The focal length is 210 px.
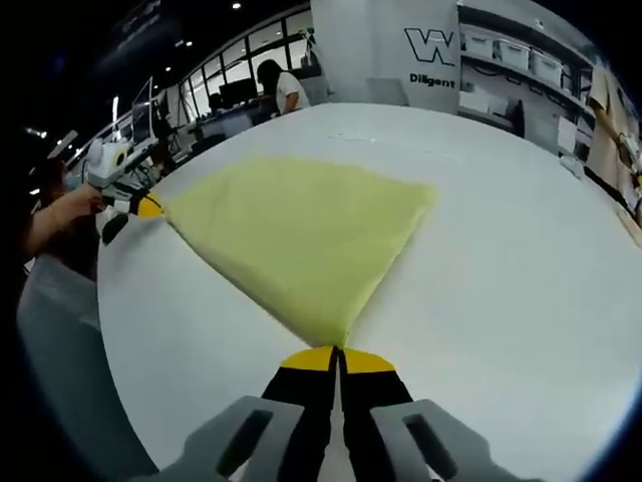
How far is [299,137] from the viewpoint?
0.460 m

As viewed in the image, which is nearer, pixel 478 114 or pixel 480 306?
pixel 480 306

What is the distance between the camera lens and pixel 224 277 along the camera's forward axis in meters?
0.175

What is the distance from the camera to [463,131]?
0.466 m

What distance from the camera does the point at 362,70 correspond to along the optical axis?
5.637ft

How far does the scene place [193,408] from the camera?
93 millimetres

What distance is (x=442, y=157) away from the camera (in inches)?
12.34

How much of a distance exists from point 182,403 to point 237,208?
222 millimetres

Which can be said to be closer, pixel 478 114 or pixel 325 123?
pixel 325 123

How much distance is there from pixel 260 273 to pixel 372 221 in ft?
0.355

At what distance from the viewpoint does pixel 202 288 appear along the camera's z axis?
0.552 ft

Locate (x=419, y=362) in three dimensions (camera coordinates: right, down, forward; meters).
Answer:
(0.054, 0.069, 0.110)

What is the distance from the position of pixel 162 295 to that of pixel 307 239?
169mm

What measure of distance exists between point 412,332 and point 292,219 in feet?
0.489

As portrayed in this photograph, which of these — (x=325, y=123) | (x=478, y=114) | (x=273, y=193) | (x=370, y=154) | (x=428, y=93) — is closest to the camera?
(x=273, y=193)

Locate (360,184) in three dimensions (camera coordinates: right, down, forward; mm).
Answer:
(33, -79, 239)

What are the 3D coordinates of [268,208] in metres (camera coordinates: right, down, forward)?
(-0.072, -0.048, 0.227)

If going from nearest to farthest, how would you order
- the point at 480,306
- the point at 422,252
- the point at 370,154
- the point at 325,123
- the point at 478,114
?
the point at 480,306 → the point at 422,252 → the point at 370,154 → the point at 325,123 → the point at 478,114

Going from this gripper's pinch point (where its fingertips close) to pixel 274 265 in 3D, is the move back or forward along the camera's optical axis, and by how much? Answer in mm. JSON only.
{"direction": "forward", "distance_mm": 38}

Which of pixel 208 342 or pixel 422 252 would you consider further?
pixel 422 252

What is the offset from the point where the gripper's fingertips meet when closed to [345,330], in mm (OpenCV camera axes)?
(-3, -6, -2)

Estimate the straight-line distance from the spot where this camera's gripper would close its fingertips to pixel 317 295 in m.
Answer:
0.036

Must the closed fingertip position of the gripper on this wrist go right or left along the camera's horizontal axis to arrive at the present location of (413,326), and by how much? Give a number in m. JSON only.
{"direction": "right", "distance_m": 0.043}

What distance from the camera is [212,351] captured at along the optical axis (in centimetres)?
12.6

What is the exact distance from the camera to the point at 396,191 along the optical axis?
22.3 cm

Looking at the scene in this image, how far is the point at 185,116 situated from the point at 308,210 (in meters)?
6.527

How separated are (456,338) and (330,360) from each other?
8.8cm
